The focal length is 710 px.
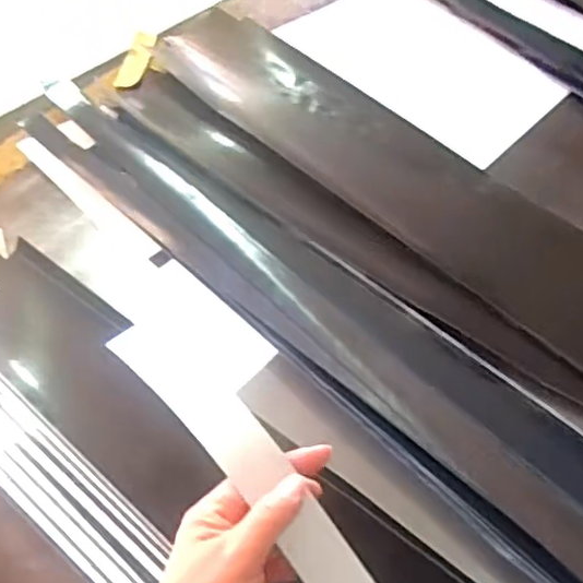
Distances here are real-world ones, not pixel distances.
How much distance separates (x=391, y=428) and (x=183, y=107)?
17.41 inches

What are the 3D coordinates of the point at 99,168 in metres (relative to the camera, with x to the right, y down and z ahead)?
(-0.196, -0.125, 0.743)

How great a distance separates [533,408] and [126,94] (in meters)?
0.55

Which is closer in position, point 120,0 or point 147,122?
point 147,122

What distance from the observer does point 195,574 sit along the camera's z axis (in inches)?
13.77

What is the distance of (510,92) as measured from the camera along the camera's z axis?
2.787ft

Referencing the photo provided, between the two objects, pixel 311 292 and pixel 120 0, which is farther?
pixel 120 0

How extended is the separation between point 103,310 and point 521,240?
0.42m

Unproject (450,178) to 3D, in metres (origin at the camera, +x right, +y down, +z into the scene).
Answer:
(0.171, -0.121, 0.764)

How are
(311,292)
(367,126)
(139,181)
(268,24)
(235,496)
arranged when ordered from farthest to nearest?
(268,24), (367,126), (139,181), (311,292), (235,496)

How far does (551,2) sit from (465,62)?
0.16 meters

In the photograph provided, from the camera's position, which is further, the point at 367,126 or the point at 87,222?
the point at 367,126

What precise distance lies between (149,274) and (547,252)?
396 mm

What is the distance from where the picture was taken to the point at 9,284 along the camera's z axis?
641 millimetres

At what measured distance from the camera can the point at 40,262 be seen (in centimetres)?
63.8

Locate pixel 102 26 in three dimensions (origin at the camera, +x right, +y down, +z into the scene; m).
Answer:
(-0.238, -0.333, 0.922)

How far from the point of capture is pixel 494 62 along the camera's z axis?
88.4cm

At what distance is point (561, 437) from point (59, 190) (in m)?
0.54

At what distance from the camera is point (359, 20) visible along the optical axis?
36.30 inches

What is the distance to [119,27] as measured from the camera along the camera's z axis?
92.7 cm

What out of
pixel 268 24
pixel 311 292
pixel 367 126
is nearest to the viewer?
pixel 311 292

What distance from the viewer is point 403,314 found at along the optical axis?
0.63m

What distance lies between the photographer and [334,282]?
65.3 centimetres
